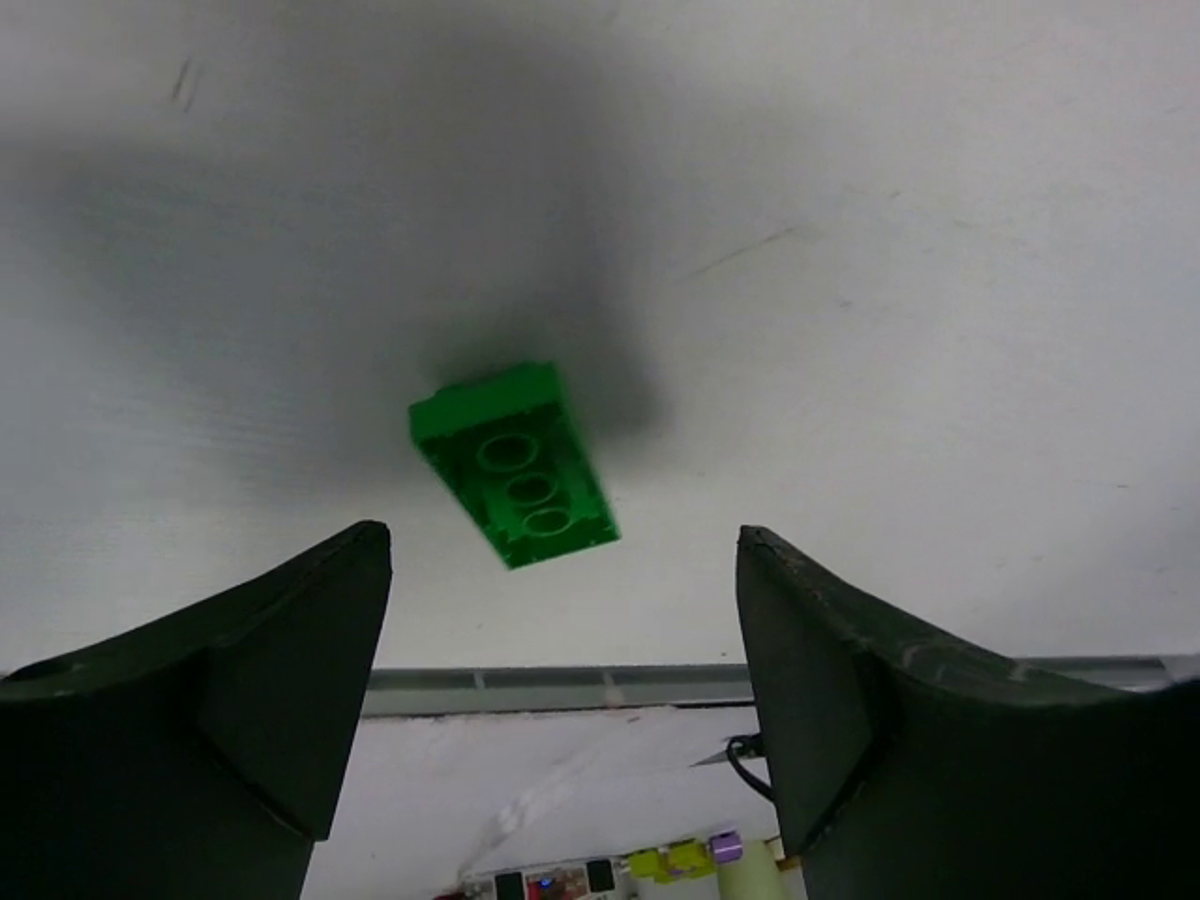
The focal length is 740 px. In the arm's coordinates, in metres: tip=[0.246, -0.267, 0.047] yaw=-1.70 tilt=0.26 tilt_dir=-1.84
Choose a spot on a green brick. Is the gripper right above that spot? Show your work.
Green brick: pixel (516, 465)
Going straight down, the gripper lands at: (537, 459)
Error right in the image ≈ -0.004 m
Error up in the image ≈ 0.000 m
Image right, in the arm's axes = (cos(yaw), sin(yaw)) = (cos(-1.70), sin(-1.70)) = (-0.129, -0.992)
Image up, in the arm's axes = (-sin(yaw), cos(yaw)) = (0.992, -0.129)
Move = error right * image right + error up * image up = -0.004 * (-0.129, -0.992) + 0.000 * (0.992, -0.129) = (0.001, 0.004) m
New position = tip + move = (0.246, -0.267) + (0.001, 0.004) = (0.247, -0.263) m
Distance to move = sqrt(0.001^2 + 0.004^2) = 0.004 m
Lined up (within 0.02 m)? 0.004 < 0.02, so yes
